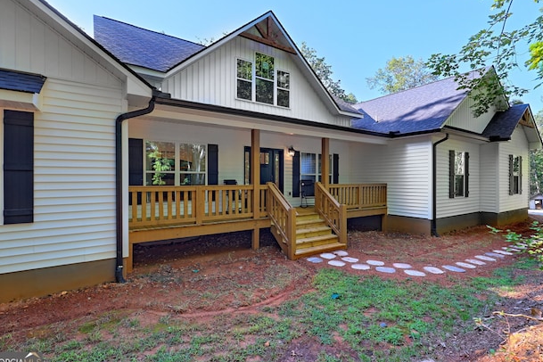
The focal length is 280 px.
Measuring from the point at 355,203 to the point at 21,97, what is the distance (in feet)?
28.2

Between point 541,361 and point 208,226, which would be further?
point 208,226

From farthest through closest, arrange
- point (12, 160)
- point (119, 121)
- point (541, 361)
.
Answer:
point (119, 121) > point (12, 160) > point (541, 361)

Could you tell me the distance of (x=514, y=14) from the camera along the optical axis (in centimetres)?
642

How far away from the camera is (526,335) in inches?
119

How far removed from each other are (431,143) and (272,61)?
5.76 m

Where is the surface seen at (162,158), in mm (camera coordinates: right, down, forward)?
(-2892, -606, 7436)

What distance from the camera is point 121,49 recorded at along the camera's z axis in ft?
24.4

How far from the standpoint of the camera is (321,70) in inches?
992

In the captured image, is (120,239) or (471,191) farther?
(471,191)

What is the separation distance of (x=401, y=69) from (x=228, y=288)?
3321cm

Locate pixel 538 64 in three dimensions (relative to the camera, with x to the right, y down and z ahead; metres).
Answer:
(3.84, -1.68, 4.03)

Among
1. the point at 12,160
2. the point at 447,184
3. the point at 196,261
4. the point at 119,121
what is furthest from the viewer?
the point at 447,184

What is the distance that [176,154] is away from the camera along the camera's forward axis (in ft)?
25.1

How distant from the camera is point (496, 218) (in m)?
11.2

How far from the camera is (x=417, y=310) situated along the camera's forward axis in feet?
12.8

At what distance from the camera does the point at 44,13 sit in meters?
4.19

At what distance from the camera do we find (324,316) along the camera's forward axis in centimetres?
369

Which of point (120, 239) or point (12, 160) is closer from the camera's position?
point (12, 160)

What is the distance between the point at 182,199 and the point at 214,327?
4.87 meters

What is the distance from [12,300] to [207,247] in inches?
157

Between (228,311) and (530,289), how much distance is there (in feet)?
16.8

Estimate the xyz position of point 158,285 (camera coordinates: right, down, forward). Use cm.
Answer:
(-195, 181, 483)
